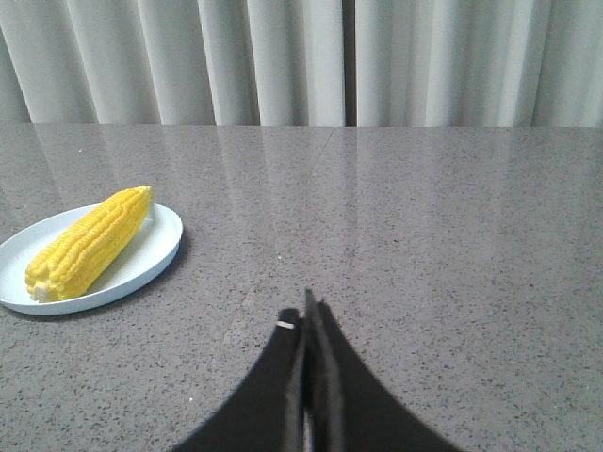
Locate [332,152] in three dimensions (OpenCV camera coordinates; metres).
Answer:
(0.050, -0.095, 0.698)

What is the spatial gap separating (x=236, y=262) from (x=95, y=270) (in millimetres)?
127

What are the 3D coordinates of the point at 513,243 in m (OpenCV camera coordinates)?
(0.208, 0.027, 0.451)

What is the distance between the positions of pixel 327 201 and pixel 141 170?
0.970 ft

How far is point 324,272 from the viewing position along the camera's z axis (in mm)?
430

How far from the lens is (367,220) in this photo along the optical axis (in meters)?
0.51

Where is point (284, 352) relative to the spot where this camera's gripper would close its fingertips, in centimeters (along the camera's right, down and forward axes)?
(-0.6, -0.5, -2.7)

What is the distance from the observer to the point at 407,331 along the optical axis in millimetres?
355

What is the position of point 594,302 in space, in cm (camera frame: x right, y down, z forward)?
(23.5, 6.9, 37.1)

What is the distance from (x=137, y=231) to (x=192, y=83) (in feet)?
1.45

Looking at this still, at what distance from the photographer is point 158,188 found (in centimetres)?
62.3

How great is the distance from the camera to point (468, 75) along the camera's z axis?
739mm

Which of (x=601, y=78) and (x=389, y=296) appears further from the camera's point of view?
(x=601, y=78)

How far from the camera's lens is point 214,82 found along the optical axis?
0.82 m

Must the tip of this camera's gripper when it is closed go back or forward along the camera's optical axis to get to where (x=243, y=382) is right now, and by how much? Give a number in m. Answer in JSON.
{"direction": "back", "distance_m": 0.037}

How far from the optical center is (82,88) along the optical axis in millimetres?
916

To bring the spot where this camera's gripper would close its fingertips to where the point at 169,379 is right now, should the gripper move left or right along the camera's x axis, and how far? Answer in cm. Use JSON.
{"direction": "left", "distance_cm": 9.5}

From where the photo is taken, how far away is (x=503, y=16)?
0.68m

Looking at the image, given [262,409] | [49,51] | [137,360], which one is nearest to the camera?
[262,409]

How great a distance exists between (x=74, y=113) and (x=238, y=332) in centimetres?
77.0

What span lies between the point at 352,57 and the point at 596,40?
35.3 cm

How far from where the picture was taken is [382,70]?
757 millimetres

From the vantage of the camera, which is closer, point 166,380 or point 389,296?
point 166,380

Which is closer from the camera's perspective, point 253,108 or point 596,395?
point 596,395

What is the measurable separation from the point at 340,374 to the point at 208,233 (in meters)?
0.44

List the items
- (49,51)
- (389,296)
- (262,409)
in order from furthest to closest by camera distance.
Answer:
(49,51) > (389,296) > (262,409)

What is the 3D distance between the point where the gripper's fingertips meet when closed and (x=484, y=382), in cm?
24.1
